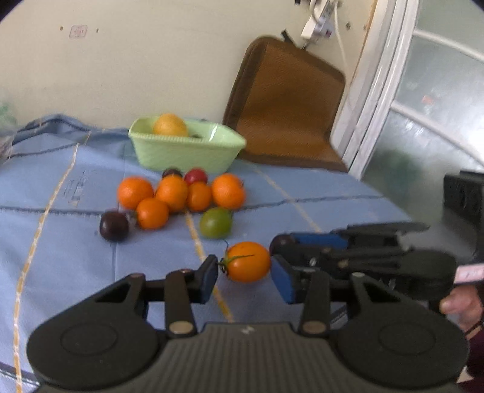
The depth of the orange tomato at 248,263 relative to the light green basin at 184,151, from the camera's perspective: closer.
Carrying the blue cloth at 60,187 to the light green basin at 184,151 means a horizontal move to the right in the frame.
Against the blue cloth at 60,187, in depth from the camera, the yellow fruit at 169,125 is farther.
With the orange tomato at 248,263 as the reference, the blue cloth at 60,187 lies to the left in the picture.
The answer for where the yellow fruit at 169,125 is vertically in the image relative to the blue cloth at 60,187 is up.
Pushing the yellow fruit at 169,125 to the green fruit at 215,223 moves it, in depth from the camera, closer
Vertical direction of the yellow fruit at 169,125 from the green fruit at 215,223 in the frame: up
